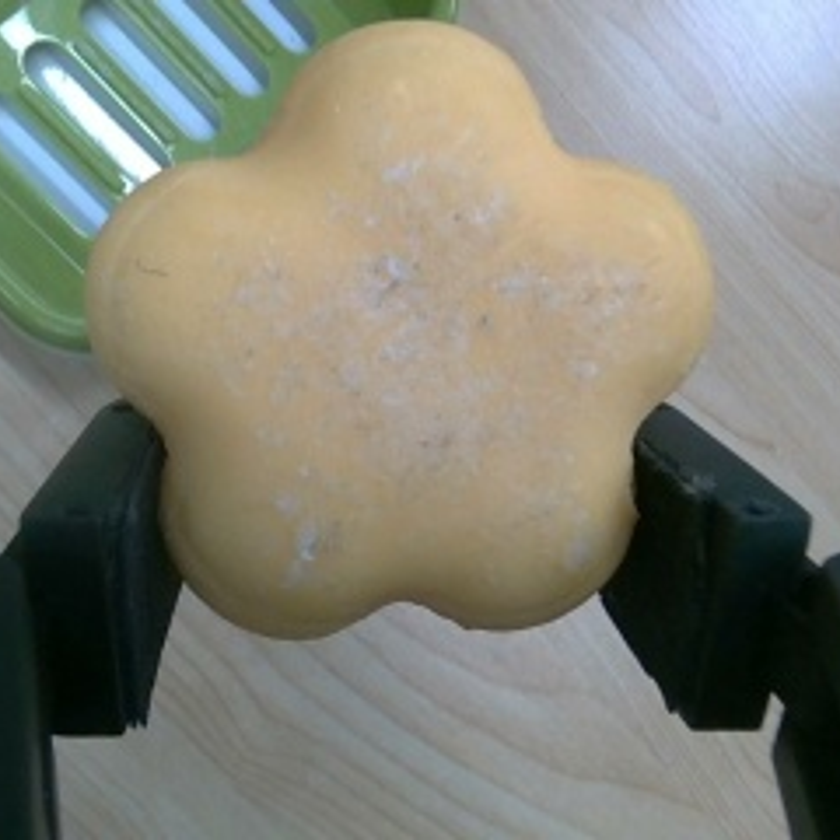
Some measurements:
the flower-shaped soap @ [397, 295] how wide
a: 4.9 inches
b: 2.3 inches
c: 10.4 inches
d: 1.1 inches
b: 2.3 inches
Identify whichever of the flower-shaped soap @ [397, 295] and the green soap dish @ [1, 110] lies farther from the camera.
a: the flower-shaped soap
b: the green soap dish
b: the green soap dish
